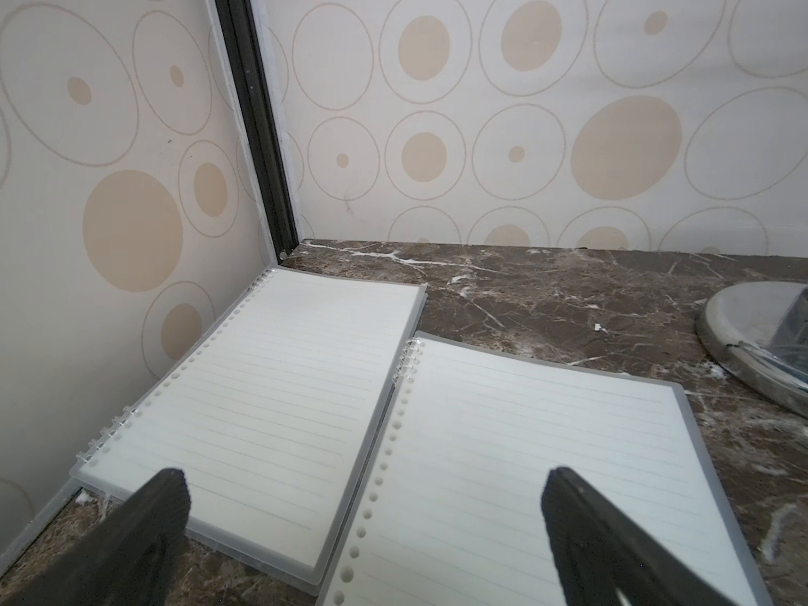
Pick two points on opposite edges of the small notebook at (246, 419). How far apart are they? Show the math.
Physical span ≈ 25.3 cm
Opposite edges: (192, 535), (314, 274)
Apparent span = √((314 - 192)² + (535 - 274)²) = 288 px
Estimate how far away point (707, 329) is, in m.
0.28
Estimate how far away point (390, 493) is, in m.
0.20
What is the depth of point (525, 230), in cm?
47.2
